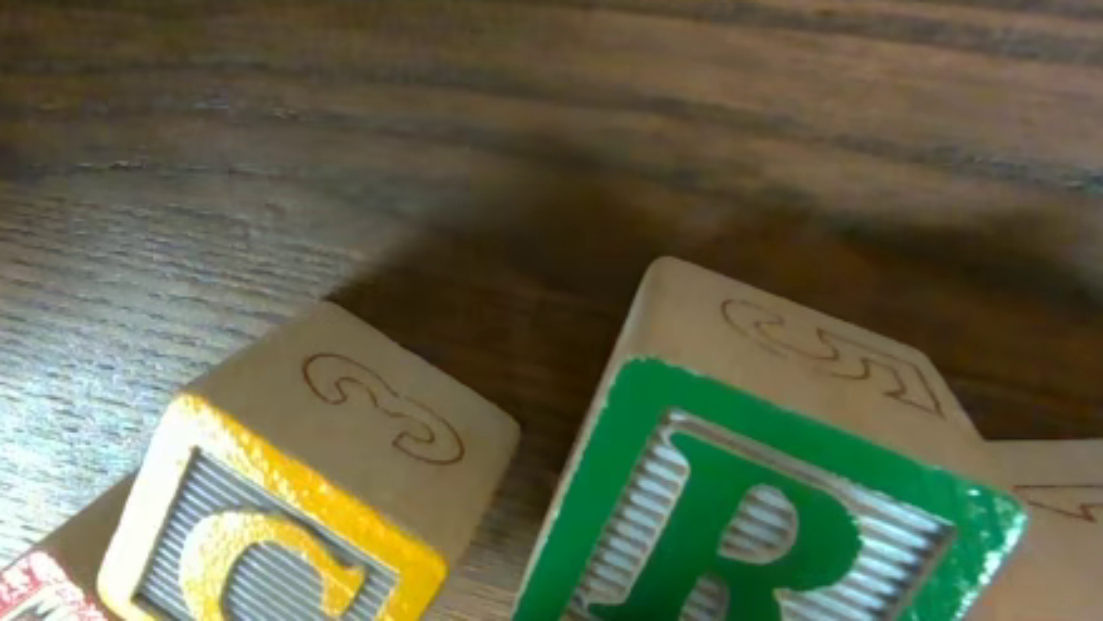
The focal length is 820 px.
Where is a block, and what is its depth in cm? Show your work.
Location: (780, 529)
Edge pixels: (579, 444), (966, 607)
Apparent span = sqrt((966 - 579)^2 + (607 - 444)^2) = 420 px
Actual span ≈ 3.0 cm
Depth = focal length * actual span / apparent span = 820 * 3.0 / 420 = 5.9 cm
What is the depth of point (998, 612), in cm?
6.0
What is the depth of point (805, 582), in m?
0.062
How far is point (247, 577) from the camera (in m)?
0.078
